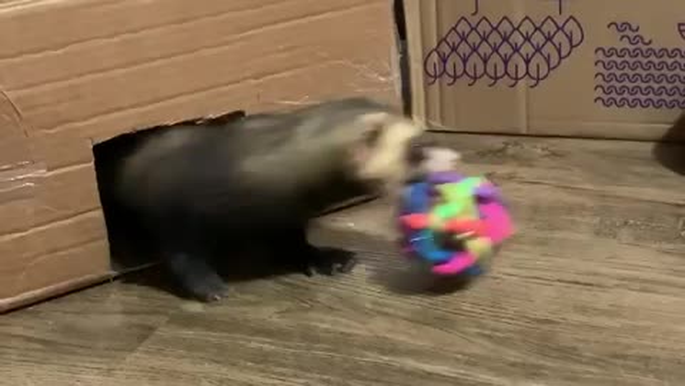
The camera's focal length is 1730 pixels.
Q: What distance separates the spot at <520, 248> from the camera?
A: 1.26 meters.
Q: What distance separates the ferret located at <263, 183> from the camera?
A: 1.17 meters.
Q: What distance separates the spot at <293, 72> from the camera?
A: 1.28 meters.
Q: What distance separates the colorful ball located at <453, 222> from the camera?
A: 1.15 meters.
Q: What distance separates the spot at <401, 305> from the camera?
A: 1.20 meters.
